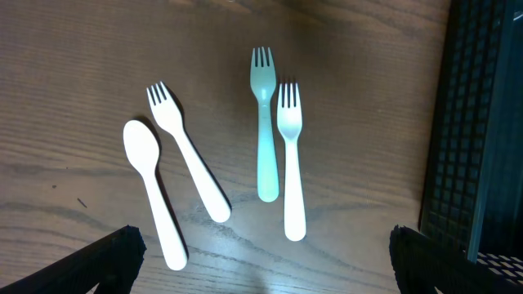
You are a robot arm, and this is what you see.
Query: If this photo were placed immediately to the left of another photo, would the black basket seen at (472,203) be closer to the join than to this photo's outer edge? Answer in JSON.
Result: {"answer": "yes"}
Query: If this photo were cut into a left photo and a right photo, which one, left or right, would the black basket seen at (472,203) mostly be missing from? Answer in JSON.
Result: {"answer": "left"}
